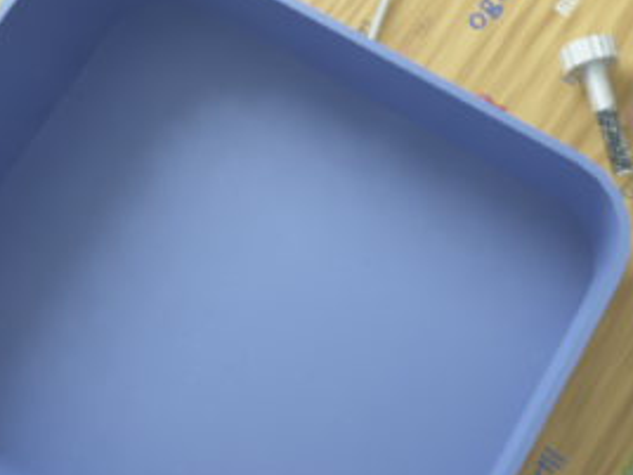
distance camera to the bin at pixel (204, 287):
389 mm.
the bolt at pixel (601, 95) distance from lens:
365 mm.
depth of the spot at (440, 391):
367 mm.
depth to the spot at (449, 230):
378 mm.
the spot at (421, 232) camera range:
380 mm.
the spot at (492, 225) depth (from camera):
376 mm.
